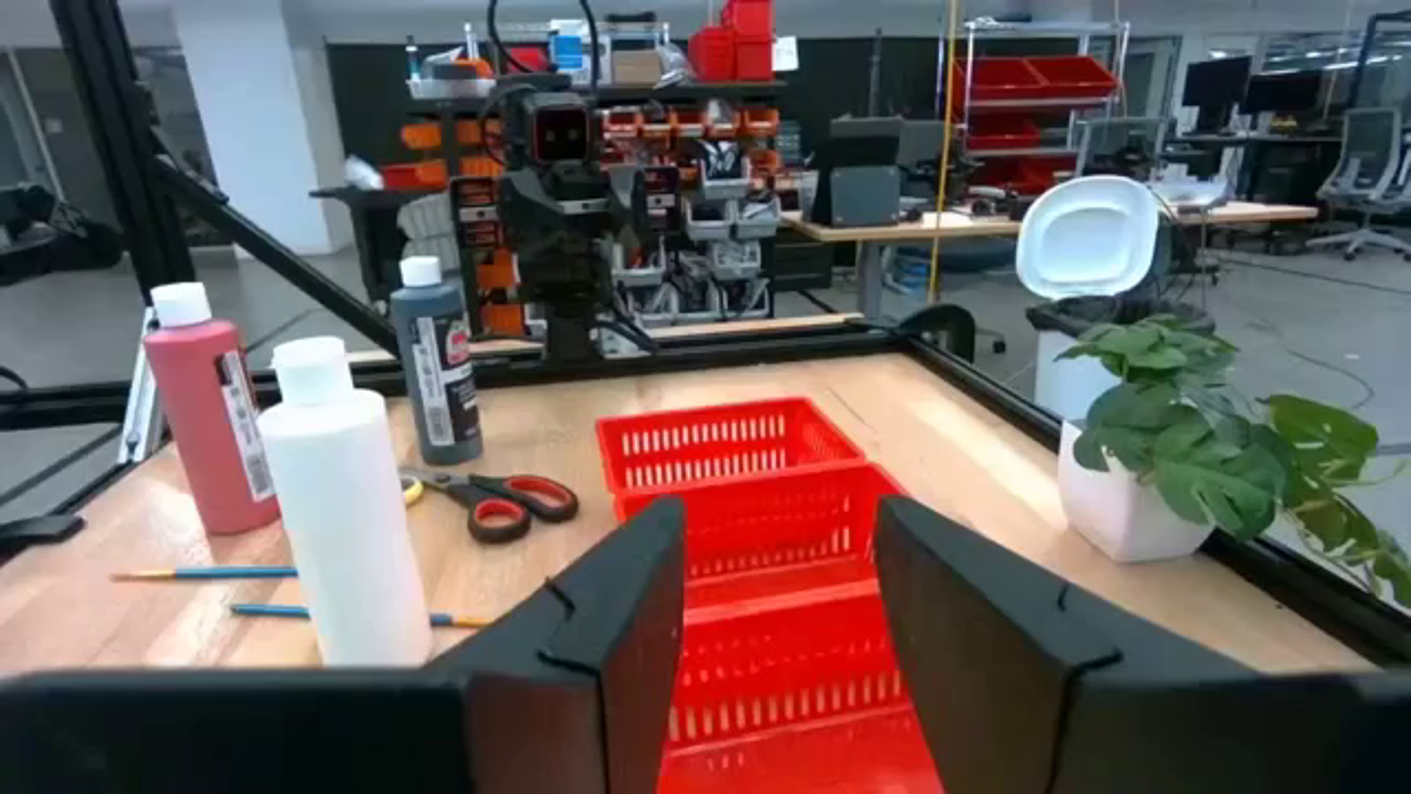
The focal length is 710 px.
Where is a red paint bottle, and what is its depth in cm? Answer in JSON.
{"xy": [192, 349], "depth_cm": 43.2}
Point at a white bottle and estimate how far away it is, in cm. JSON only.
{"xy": [325, 431], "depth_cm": 28.8}
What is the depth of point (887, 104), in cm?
445.6
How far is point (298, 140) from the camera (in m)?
3.971
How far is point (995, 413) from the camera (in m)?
0.620
